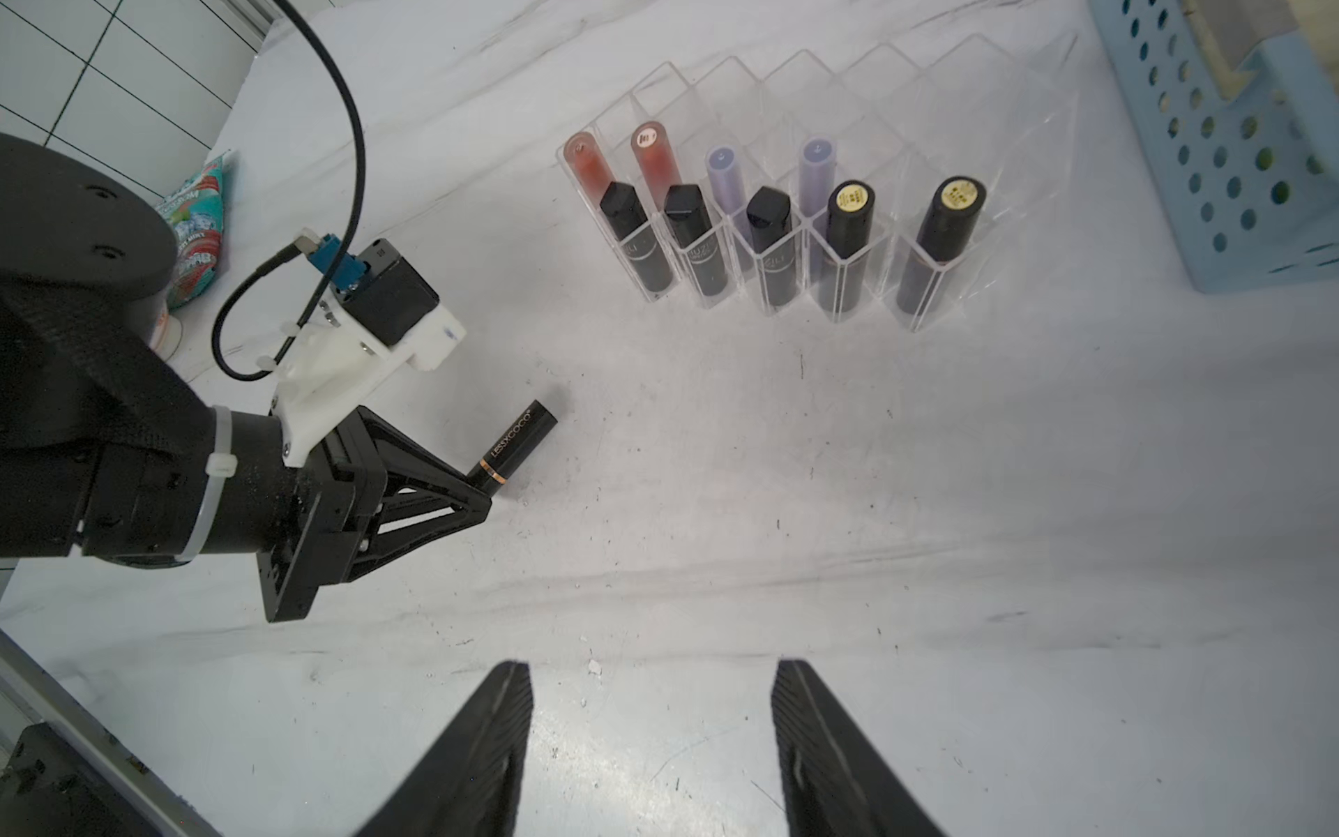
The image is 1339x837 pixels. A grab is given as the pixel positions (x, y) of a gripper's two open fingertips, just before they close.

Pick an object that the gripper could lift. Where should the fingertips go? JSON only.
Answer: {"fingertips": [[744, 287], [765, 173]]}

